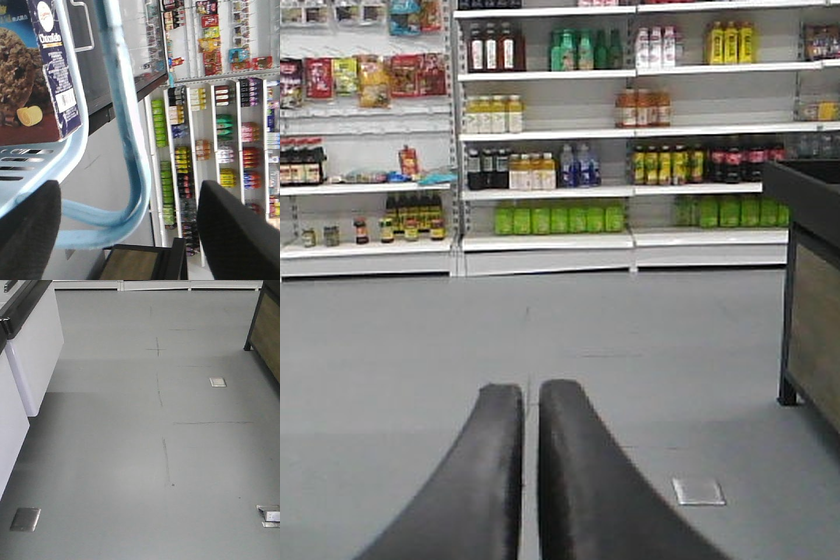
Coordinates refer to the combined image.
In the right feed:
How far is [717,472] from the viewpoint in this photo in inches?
80.12

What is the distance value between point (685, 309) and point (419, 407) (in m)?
1.36

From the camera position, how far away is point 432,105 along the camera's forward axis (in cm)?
403.6

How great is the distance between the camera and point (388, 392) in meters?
2.54

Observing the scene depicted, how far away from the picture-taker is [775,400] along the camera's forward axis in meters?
2.45

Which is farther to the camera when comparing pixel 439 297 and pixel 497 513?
pixel 439 297

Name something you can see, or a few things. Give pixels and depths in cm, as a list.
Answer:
- grey floor (416, 348): 293.6 cm

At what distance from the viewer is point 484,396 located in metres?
0.11

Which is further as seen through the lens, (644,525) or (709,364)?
(709,364)

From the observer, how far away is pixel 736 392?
8.237 ft

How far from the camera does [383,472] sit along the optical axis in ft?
6.71

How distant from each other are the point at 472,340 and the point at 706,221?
1.63 metres

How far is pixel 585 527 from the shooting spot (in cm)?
7.9

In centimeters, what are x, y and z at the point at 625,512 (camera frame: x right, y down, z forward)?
(0.7, 2.4, 8.2)

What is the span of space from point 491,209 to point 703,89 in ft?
4.20

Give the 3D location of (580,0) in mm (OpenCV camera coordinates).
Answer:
(98, -1374, 3754)

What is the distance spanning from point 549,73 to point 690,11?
0.76 m

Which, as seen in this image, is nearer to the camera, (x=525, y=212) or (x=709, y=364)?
(x=709, y=364)
